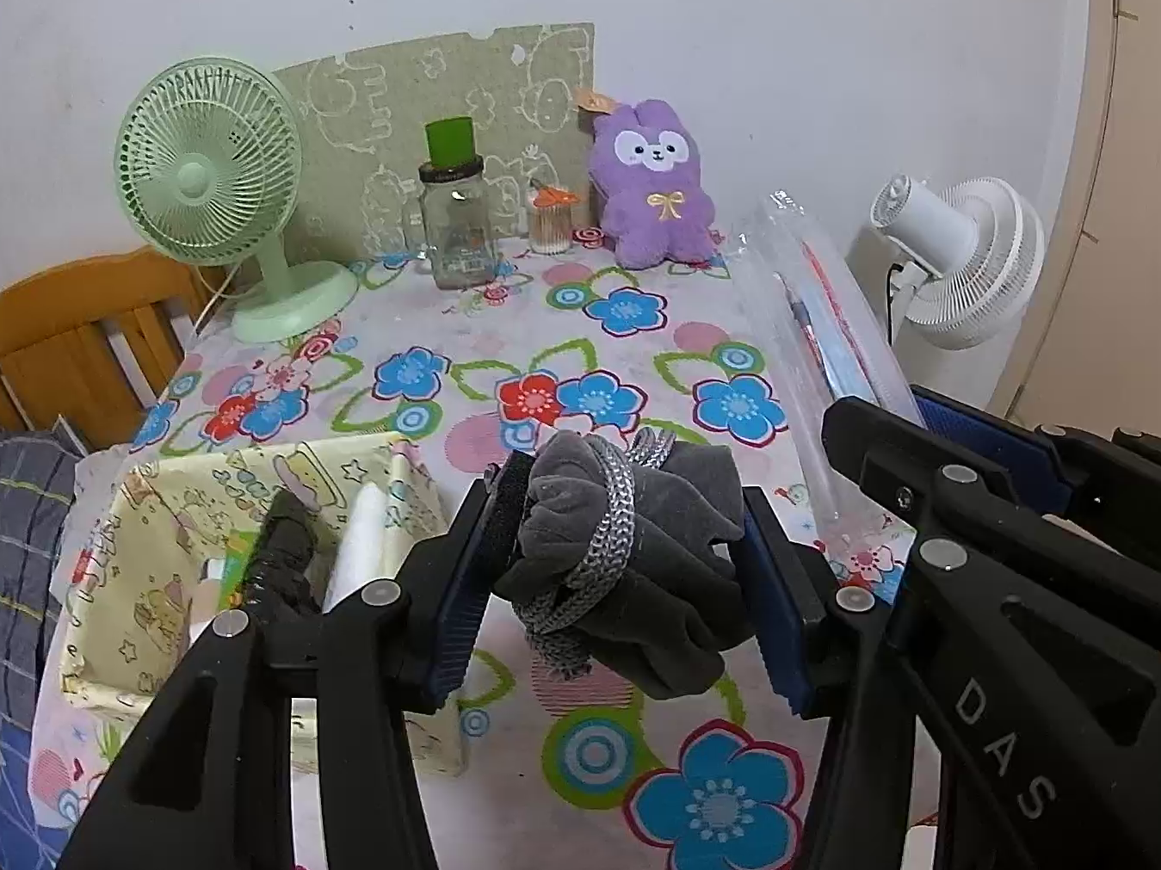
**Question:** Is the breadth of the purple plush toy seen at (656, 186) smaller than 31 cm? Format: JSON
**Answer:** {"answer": true}

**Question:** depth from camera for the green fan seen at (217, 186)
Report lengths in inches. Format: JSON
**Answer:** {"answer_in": 14.5}

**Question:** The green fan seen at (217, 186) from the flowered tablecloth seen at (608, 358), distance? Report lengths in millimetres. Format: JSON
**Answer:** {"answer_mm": 406}

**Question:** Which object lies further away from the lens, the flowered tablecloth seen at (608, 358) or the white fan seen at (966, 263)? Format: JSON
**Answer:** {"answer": "white fan"}

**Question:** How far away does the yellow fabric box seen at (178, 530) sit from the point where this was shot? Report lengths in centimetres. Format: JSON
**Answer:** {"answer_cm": 24.1}

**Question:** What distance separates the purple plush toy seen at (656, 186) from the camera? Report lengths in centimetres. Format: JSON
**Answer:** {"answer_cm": 59.0}

